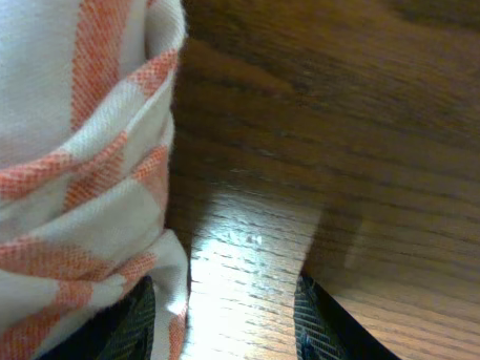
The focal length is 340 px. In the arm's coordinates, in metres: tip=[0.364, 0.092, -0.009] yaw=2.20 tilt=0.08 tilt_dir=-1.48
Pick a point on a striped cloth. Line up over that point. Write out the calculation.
Striped cloth: pixel (33, 71)
Spot straight below the gripper: (225, 291)
Offset right in the image ≈ -0.033 m
Offset up in the image ≈ 0.064 m
Image right, in the arm's axes = (cos(yaw), sin(yaw)) = (cos(2.20), sin(2.20)) = (-0.589, 0.808)
Image up, in the arm's axes = (-sin(yaw), cos(yaw)) = (-0.808, -0.589)
Move = offset right × image right + offset up × image up = -0.033 × (-0.589, 0.808) + 0.064 × (-0.808, -0.589) = (-0.032, -0.064) m
New position = tip + move = (0.364, 0.092) + (-0.032, -0.064) = (0.332, 0.028) m
Distance to move = √((-0.032)² + (-0.064)²) = 0.072 m
Lined up already (within 0.02 m)? 0.072 ≥ 0.02, so no
